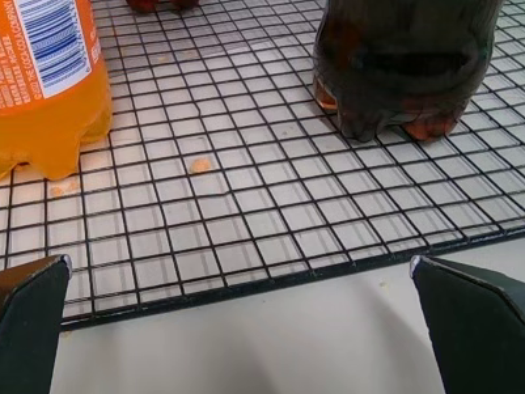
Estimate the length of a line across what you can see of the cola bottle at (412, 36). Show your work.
Physical span ≈ 5.9 cm
Edge pixels: (316, 36), (494, 36)
Apparent span = 494 - 316 = 178 px
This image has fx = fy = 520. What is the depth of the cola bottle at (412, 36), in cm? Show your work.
Depth = focal length * physical span / apparent span = 520 * 5.9 / 178 = 17.2 cm
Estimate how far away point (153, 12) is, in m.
0.302
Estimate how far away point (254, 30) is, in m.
0.285
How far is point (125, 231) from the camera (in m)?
0.174
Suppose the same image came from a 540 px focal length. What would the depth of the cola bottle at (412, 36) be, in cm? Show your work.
Depth = focal length * physical span / apparent span = 540 * 5.9 / 178 = 17.9 cm
